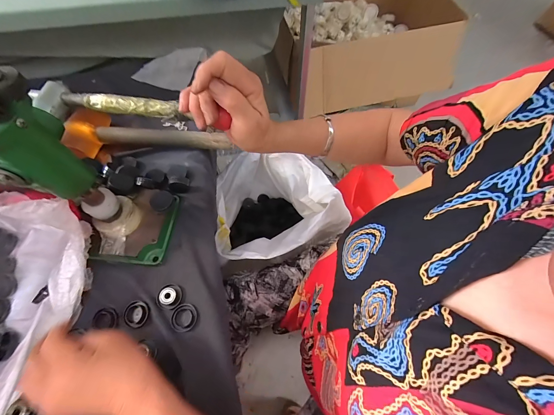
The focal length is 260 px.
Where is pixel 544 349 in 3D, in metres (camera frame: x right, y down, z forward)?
(0.145, 0.077, 0.138)

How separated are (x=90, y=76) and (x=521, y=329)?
78.0 cm

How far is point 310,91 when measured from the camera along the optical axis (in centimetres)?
107.3

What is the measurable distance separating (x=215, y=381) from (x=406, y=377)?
0.228 m

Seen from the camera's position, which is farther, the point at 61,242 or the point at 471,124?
the point at 61,242

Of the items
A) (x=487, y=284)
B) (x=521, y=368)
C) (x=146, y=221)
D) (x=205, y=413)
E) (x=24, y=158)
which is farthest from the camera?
(x=146, y=221)

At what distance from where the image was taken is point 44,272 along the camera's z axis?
365 millimetres

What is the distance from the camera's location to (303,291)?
44.1 cm

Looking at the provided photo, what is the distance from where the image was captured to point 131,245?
0.361 m

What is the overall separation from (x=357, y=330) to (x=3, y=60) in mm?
747

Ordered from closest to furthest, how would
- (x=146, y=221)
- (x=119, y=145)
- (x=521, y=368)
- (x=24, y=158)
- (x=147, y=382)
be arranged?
(x=521, y=368)
(x=24, y=158)
(x=147, y=382)
(x=146, y=221)
(x=119, y=145)

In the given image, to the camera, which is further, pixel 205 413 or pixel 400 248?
pixel 205 413

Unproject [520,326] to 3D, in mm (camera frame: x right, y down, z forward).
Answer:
(143, 70, 150)

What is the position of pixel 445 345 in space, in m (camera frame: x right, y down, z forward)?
(0.119, 0.097, 0.180)

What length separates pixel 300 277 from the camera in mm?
461

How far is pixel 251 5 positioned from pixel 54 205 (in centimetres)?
39.4

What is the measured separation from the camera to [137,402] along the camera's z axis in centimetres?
24.3

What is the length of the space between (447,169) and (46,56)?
71.6 cm

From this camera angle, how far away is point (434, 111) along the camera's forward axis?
0.303 meters

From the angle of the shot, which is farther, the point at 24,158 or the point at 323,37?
the point at 323,37

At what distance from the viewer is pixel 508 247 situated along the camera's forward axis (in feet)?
0.523

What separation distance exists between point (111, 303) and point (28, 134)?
232 mm

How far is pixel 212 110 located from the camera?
262mm
